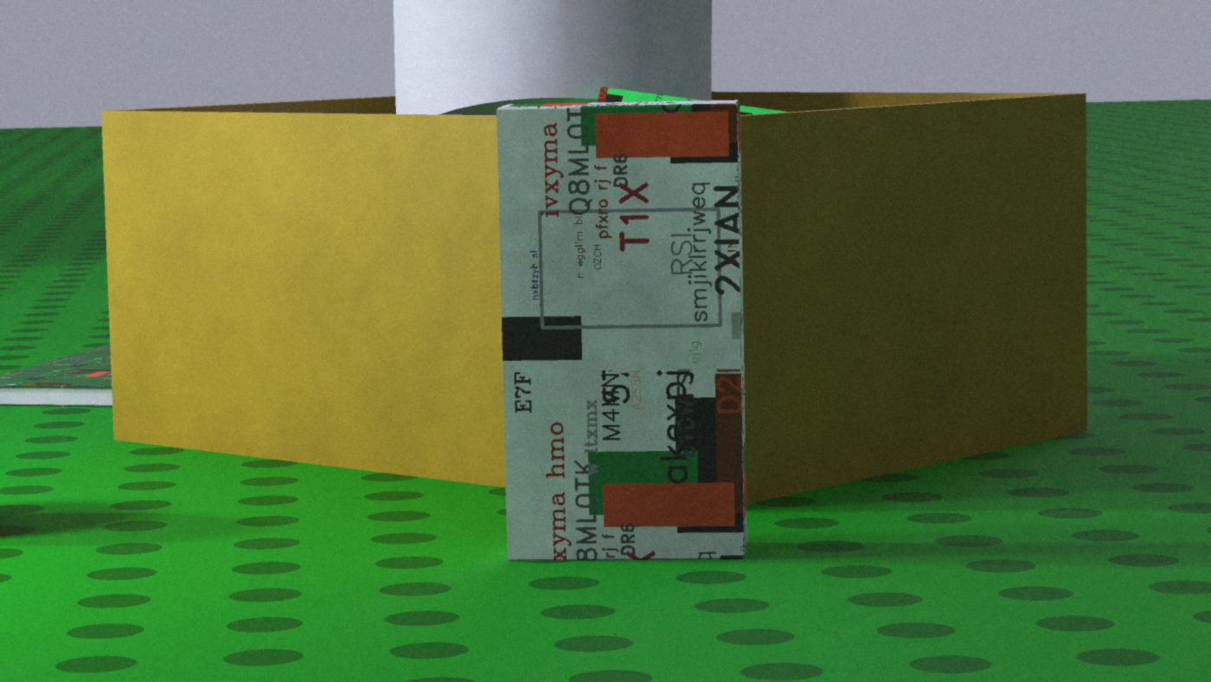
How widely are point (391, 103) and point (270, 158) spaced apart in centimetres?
23.6

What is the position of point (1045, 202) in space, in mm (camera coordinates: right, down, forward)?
(216, -68, 1518)

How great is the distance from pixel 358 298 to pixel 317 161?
0.070 meters

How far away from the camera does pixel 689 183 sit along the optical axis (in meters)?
1.206

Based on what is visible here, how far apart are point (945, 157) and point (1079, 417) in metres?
0.177

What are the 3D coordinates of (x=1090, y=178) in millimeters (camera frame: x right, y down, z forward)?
(575, -192, 3657)

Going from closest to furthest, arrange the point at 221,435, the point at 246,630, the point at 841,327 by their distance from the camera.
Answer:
the point at 246,630 → the point at 841,327 → the point at 221,435

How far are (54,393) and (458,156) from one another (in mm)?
422

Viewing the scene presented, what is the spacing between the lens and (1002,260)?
4.899 feet

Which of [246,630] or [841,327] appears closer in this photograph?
[246,630]

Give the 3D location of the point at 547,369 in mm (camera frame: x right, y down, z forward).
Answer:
(-23, 11, 1218)

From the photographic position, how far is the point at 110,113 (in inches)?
62.08

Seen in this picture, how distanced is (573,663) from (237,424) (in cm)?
53.2

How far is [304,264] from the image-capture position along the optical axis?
1491 millimetres

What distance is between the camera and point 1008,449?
1.501 m

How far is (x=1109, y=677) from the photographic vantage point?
39.30 inches

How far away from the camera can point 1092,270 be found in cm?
245.5

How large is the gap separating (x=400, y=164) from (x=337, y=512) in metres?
0.181

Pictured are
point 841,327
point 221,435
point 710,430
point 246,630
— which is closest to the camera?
point 246,630

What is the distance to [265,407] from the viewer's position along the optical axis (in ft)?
4.984

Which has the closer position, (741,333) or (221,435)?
(741,333)

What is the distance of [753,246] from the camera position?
1349 mm

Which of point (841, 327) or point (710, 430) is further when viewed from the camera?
point (841, 327)
